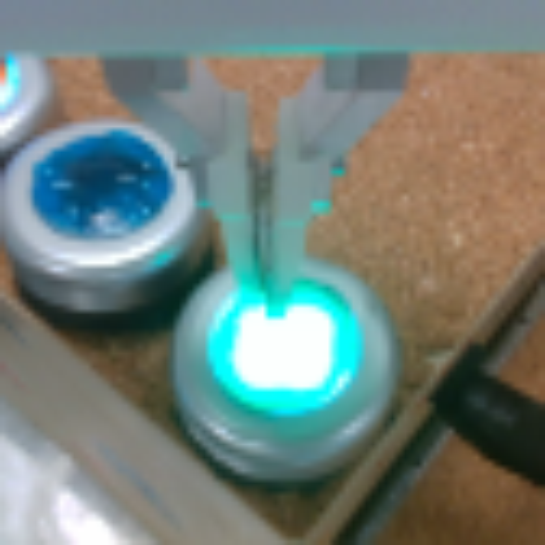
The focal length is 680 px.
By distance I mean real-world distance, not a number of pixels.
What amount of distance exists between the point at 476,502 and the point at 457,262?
0.753 feet

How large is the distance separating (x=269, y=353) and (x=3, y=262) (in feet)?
0.380

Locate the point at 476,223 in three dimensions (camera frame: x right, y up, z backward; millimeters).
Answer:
(75, 19, -261)

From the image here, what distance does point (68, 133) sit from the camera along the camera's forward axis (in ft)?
0.754

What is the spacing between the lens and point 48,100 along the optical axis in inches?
9.75

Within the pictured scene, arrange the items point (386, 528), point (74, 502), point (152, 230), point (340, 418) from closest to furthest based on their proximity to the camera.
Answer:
point (340, 418) < point (152, 230) < point (386, 528) < point (74, 502)

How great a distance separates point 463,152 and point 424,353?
9.4 cm

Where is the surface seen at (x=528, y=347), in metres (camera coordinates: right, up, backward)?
(0.169, -0.050, -0.464)

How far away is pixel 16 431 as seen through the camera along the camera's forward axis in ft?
1.734

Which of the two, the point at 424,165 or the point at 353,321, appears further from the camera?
the point at 424,165

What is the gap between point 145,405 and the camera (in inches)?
8.77

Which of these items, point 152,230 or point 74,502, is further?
point 74,502

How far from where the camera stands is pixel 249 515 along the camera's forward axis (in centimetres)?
20.4

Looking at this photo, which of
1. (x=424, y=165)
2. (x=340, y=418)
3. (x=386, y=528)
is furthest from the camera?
(x=386, y=528)

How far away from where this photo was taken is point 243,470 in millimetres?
197

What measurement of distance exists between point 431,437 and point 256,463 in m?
0.275

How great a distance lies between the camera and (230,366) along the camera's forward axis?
0.189 meters

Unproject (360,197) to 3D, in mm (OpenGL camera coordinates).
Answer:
(32, 30, -268)

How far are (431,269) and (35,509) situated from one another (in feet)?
1.273

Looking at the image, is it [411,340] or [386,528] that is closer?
[411,340]

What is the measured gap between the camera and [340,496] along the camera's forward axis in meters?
0.207

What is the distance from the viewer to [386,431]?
21.2cm
